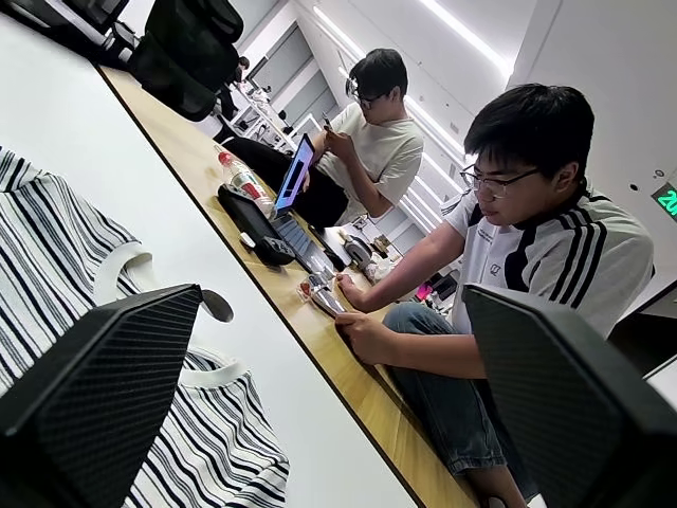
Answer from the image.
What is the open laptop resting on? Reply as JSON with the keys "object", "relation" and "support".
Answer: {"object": "open laptop", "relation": "on", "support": "wooden desk"}
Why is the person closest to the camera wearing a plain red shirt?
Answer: The shirt isn't red; it's white with black stripes on the sleeve.
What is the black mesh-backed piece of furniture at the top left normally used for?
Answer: Sitting on
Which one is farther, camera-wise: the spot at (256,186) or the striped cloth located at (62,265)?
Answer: The spot at (256,186).
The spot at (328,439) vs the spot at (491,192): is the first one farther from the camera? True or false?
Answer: False.
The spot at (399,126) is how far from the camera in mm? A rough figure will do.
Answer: Approx. 1374 millimetres.
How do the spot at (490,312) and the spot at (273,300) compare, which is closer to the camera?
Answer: The spot at (490,312).
